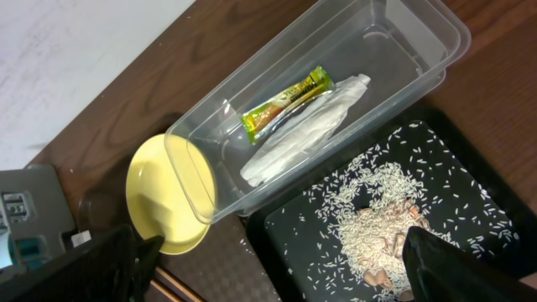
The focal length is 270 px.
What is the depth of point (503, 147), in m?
0.290
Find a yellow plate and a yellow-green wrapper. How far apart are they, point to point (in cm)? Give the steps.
Yellow plate: pixel (161, 213), depth ≈ 45.1 cm
Yellow-green wrapper: pixel (306, 89), depth ≈ 35.6 cm
Gap in the image plane ≈ 29.2 cm
Depth gap = 45.1 − 35.6 = 9.5 cm
Total distance = √(gap in the image plane² + depth gap²) = √(29.2² + 9.5²) = 30.7 cm
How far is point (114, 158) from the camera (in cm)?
50.8
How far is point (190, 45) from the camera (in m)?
0.464
